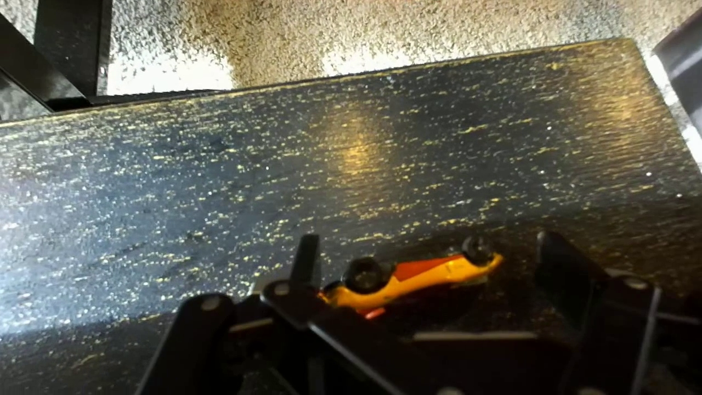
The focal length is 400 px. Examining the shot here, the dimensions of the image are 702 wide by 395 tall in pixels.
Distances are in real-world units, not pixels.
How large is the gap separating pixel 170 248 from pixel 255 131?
0.063 m

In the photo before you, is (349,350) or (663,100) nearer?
(349,350)

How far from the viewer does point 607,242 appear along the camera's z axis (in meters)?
0.187

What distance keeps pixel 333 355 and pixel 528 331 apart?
0.381ft

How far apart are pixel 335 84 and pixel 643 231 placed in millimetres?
162

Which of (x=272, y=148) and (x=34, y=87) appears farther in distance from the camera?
(x=34, y=87)

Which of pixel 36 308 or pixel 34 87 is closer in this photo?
pixel 36 308

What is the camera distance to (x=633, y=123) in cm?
20.9

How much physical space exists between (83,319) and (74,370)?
1.8 centimetres

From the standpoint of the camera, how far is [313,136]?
0.190m

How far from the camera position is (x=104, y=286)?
0.161m

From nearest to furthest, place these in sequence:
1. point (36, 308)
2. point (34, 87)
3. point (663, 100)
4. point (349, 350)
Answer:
point (349, 350)
point (36, 308)
point (663, 100)
point (34, 87)

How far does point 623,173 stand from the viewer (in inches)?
7.84

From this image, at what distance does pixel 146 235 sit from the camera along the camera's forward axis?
0.169 metres

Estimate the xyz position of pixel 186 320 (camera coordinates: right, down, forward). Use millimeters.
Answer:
(-42, 30, 101)

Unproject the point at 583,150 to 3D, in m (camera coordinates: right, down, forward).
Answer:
(0.115, -0.025, 0.201)

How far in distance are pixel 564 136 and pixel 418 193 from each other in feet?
0.273

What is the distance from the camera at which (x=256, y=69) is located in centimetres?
66.0

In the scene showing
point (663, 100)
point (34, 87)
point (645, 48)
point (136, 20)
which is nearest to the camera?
point (663, 100)

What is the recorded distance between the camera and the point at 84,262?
16.3 centimetres

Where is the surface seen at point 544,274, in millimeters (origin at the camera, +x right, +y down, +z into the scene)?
(73, 28, 153)

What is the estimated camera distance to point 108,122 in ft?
0.596

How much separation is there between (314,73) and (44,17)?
36.3 centimetres
